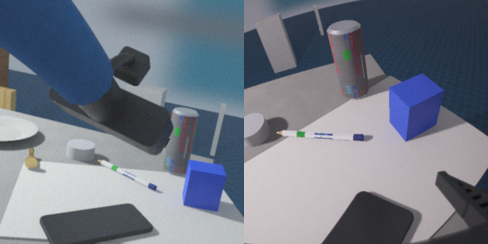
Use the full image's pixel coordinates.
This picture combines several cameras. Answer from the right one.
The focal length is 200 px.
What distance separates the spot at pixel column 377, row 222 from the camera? Around 20.8 cm
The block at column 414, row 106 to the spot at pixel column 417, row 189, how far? Around 10.3 cm
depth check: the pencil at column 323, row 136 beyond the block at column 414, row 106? Yes
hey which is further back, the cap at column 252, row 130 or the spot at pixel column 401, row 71 The spot at pixel column 401, row 71
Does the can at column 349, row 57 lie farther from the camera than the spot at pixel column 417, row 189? Yes
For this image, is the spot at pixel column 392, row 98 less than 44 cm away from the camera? Yes
